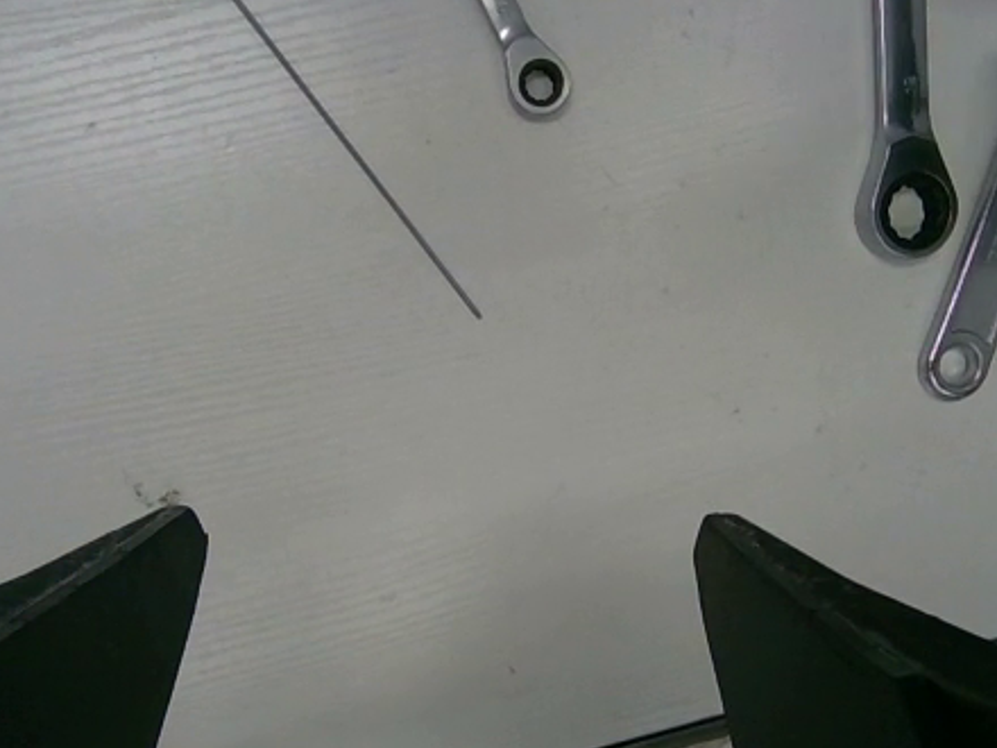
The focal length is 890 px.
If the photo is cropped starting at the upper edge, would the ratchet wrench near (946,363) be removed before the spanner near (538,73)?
no
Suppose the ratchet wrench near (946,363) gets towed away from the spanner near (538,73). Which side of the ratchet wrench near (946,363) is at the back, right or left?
left
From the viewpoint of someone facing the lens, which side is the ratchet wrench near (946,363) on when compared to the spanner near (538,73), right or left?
left
